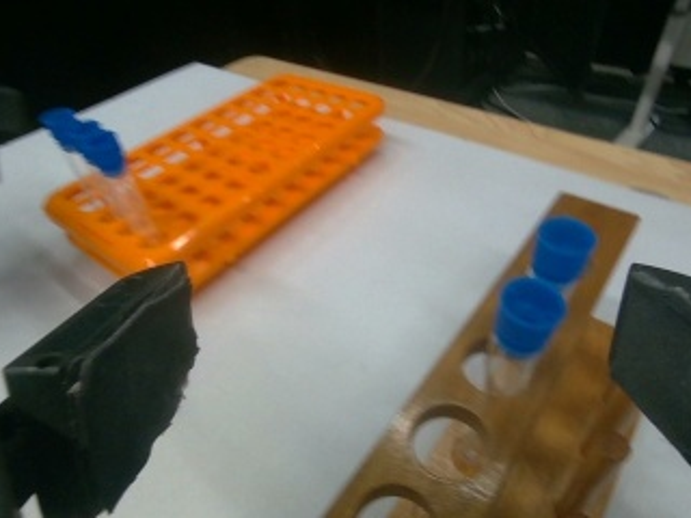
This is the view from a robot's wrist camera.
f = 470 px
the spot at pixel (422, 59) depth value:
4.9 ft
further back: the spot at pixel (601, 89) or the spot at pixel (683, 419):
the spot at pixel (601, 89)
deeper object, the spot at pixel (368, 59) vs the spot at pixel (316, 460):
the spot at pixel (368, 59)
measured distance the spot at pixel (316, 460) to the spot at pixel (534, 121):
5.7 ft
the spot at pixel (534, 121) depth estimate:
5.5 ft
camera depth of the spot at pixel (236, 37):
4.9 ft
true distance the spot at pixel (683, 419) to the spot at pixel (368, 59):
5.3 ft
